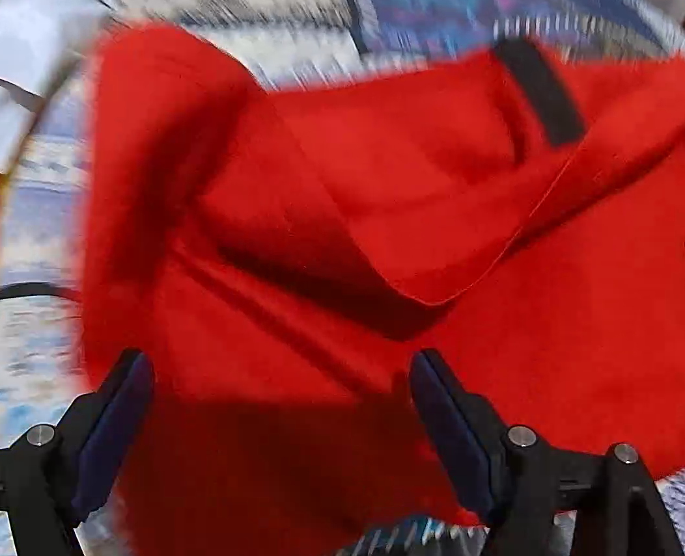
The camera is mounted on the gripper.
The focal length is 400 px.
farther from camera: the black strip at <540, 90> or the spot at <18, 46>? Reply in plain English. The spot at <18, 46> is further away.
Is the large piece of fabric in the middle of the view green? No, it is red.
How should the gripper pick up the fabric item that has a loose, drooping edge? Pinch the loose edge gently between the fingers and lift slowly, avoiding the patterned material underneath.
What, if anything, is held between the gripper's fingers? Nothing appears to be gripped.
